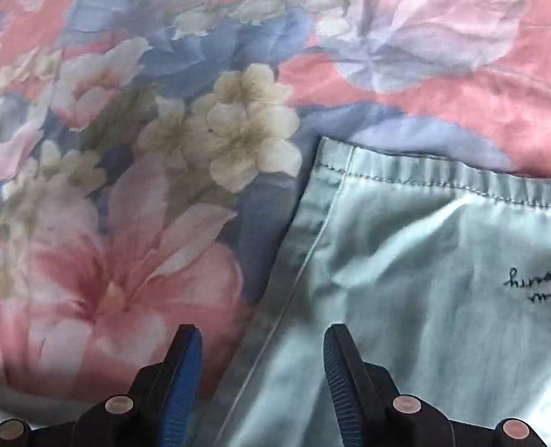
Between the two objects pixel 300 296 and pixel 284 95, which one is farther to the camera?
pixel 284 95

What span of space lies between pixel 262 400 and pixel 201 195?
9.0 cm

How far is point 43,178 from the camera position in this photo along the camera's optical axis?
19.5 centimetres

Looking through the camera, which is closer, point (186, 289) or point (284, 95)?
point (186, 289)

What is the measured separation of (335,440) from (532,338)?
0.278ft

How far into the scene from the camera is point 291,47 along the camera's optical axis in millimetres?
186

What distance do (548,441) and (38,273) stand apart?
0.25 m

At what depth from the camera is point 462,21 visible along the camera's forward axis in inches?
6.94

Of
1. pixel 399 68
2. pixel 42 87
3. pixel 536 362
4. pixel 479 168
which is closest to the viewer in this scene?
pixel 536 362

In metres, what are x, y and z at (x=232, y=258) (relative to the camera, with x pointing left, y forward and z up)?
(0.018, 0.153, -0.014)

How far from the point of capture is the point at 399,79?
0.555 feet

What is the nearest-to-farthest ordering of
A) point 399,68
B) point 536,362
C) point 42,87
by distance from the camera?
point 536,362
point 399,68
point 42,87

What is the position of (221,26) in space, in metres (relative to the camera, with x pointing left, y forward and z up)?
(0.032, 0.202, 0.118)

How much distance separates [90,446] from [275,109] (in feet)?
0.51

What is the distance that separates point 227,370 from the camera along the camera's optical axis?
5.37 inches

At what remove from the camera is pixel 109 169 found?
181 millimetres

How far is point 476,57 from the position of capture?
6.55 inches

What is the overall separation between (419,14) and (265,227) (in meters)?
0.15

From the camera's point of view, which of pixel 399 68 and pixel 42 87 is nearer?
pixel 399 68

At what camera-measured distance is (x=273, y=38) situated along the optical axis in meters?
0.19

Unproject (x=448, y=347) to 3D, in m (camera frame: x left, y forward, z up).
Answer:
(-0.065, 0.124, -0.045)

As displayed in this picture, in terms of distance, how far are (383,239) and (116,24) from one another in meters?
0.24

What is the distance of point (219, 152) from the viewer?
17.0cm
